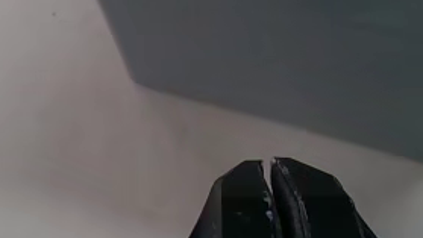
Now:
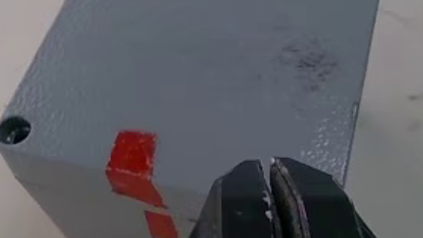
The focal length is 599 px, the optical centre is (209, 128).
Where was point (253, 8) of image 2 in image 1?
out of view
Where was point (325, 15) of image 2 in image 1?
out of view
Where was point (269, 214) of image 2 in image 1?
on the gripper
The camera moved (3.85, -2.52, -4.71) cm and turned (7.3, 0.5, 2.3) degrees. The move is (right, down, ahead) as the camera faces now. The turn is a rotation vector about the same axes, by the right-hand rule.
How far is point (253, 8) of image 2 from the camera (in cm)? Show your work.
In image 1: out of view, so can't triangulate
Depth by eye ≈ 14.6 cm
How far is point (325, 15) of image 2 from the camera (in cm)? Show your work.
In image 1: out of view, so can't triangulate
Depth by eye ≈ 14.4 cm
